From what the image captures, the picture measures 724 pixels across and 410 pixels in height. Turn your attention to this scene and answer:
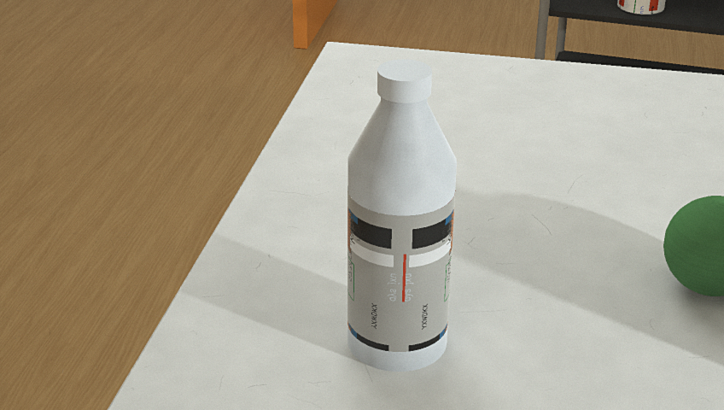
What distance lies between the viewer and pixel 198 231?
91.40 inches

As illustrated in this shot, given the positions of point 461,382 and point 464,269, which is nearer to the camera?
point 461,382

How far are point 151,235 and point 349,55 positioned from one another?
1276mm

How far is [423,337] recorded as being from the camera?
2.262 feet

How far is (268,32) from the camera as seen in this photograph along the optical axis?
3246 millimetres

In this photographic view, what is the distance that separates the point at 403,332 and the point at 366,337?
0.02 meters

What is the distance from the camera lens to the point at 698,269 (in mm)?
738

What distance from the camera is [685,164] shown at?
36.65 inches

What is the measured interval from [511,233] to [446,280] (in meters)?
0.16

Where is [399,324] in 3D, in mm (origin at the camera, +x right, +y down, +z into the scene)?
(22, 71, 680)

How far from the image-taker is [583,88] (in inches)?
41.62

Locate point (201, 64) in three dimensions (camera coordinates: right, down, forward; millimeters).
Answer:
(-427, -373, 3050)

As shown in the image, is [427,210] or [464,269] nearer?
[427,210]

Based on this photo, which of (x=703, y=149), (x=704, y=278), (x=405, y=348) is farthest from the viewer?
(x=703, y=149)

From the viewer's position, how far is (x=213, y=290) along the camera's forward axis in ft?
2.53

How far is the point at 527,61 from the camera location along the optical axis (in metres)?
1.11

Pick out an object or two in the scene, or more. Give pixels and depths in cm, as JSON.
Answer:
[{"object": "bottle", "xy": [399, 226], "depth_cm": 64.6}]

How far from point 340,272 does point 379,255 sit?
0.447ft
